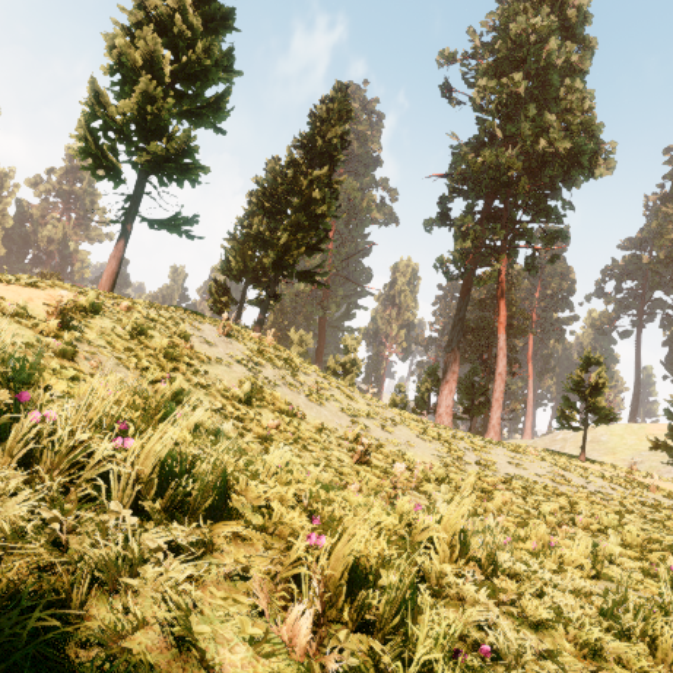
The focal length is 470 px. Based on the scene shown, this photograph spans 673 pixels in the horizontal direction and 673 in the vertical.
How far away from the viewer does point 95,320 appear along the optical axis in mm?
11664

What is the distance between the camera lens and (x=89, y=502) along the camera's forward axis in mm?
2043

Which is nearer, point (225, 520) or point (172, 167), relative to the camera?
point (225, 520)

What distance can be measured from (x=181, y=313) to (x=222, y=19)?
445 inches

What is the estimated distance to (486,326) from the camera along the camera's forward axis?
48422 millimetres

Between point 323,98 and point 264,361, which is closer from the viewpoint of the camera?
point 264,361

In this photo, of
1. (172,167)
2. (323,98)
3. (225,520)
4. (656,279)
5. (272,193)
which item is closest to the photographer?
(225,520)

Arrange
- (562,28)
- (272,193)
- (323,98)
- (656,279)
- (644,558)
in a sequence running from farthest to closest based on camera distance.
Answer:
(656,279), (562,28), (323,98), (272,193), (644,558)

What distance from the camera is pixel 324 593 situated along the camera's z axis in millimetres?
2032

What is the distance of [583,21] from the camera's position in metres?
38.3

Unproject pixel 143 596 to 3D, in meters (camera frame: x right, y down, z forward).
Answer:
(-0.68, 0.92, 1.68)

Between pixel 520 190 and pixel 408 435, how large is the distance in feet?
75.6

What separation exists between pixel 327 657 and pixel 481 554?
1.84 metres

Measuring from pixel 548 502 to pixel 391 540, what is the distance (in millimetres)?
11644

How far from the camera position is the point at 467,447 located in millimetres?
17760

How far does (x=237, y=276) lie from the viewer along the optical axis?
32027 millimetres

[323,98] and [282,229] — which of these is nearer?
[282,229]

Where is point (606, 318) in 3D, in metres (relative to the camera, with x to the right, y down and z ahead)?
(42.04, -2.70, 71.48)

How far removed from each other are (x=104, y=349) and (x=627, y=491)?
1772 centimetres

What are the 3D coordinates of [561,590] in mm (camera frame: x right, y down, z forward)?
(1780, 2009, 3661)

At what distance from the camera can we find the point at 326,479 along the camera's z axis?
8128 mm

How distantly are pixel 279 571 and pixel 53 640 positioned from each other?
0.97m

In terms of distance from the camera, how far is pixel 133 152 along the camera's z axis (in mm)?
17806
